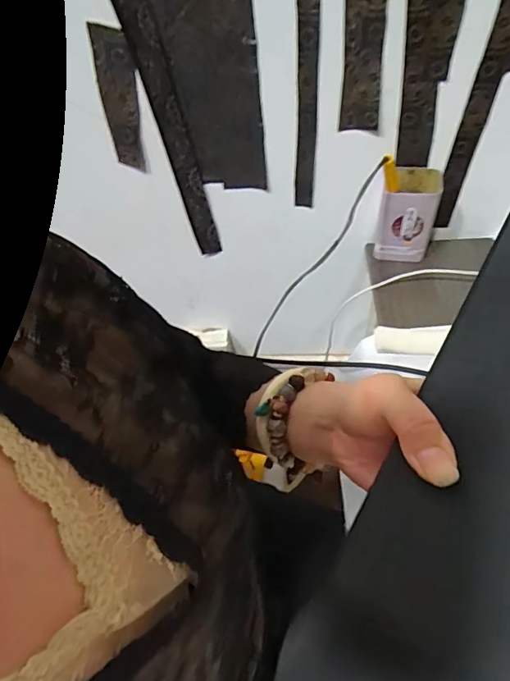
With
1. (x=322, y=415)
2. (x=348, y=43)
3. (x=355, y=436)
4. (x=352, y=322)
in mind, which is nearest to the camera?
(x=355, y=436)

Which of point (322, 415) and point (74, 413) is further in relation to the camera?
point (322, 415)

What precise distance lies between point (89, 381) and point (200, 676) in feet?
0.629

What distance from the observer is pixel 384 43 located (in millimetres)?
521

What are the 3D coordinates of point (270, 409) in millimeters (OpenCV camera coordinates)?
(12, 50, 346)

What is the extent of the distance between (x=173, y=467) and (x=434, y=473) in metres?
0.156

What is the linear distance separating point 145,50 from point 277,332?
18.94 inches

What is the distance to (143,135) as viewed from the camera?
0.623 m

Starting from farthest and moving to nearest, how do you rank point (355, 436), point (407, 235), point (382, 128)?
point (407, 235) > point (382, 128) > point (355, 436)

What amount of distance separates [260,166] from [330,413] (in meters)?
0.452

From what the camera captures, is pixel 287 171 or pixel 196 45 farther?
pixel 287 171

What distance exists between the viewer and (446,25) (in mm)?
531

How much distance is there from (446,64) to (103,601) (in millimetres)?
602

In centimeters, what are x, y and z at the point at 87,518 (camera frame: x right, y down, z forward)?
(-8.3, 8.8, 23.4)

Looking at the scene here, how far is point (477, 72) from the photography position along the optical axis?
56.6 centimetres

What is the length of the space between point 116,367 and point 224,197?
47.1 centimetres

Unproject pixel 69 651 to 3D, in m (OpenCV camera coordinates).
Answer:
(-0.084, 0.140, 0.212)

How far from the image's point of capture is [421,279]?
0.647m

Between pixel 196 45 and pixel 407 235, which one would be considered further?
pixel 407 235

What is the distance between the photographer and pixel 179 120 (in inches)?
23.49

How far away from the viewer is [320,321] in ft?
2.734

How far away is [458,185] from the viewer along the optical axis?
65.8cm

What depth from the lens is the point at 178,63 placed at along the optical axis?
1.809 feet
